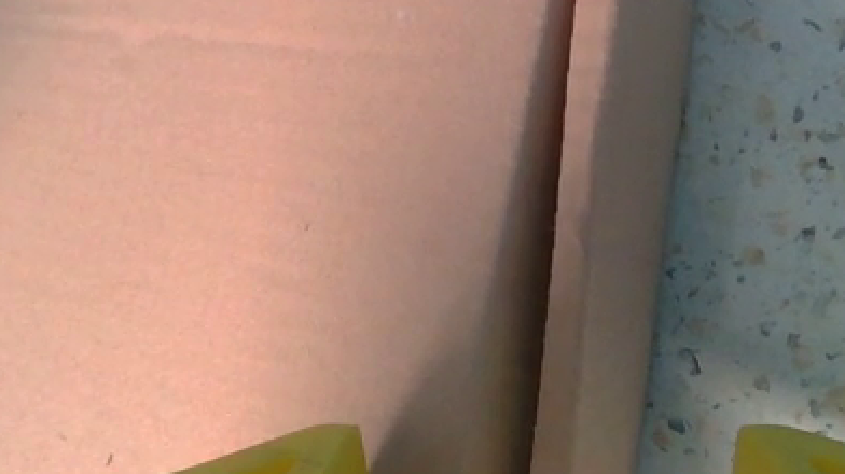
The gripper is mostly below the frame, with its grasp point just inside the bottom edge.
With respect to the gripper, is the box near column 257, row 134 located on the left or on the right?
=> left
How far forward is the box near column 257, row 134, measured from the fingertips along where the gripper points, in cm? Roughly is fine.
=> 4 centimetres
